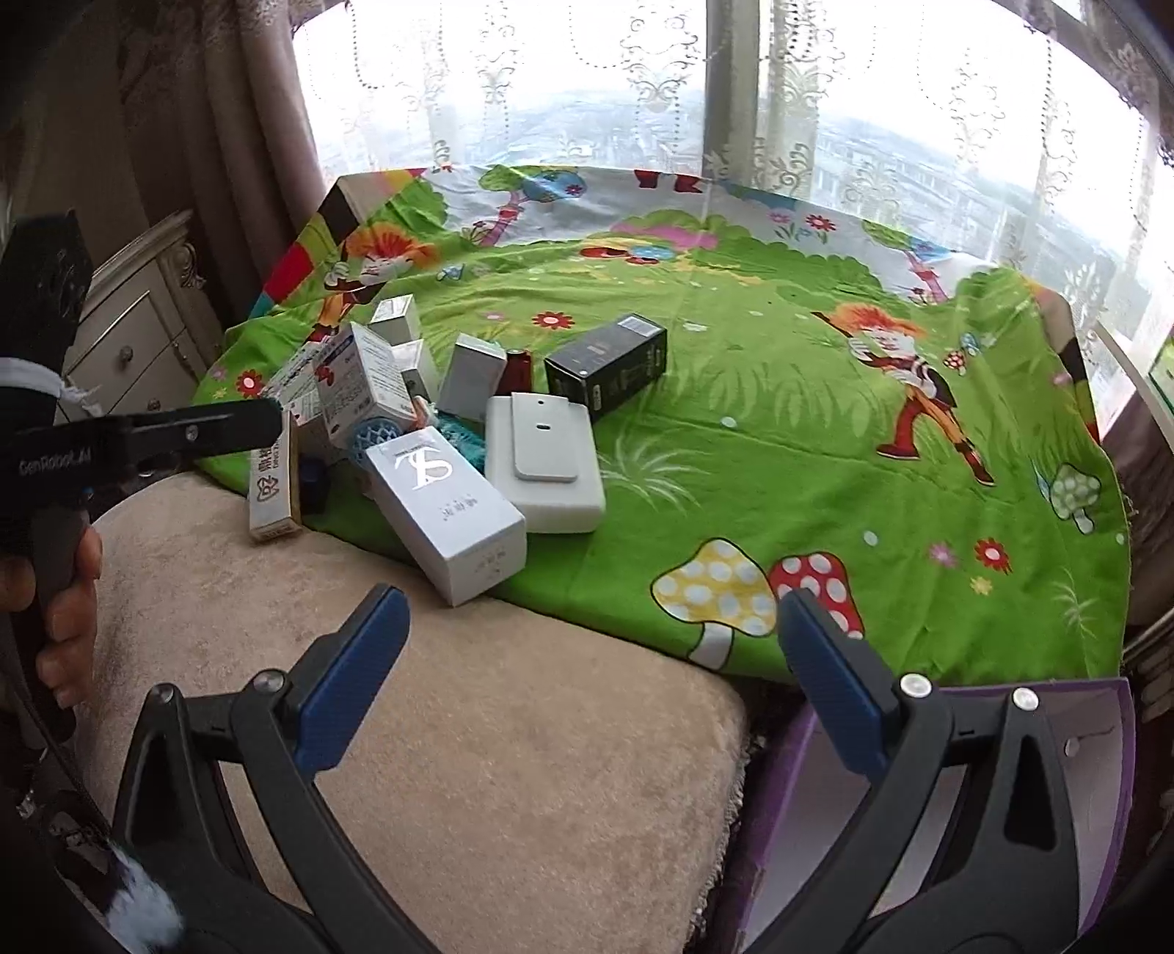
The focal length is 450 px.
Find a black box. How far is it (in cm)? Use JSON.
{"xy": [608, 360], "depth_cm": 28.3}
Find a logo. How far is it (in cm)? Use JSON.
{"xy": [427, 466], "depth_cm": 20.6}
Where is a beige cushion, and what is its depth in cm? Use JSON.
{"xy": [456, 734], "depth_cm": 12.3}
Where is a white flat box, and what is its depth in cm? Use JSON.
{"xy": [545, 458], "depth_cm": 23.8}
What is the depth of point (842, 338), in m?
0.380
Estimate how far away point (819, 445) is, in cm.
28.3
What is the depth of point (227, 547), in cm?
19.0
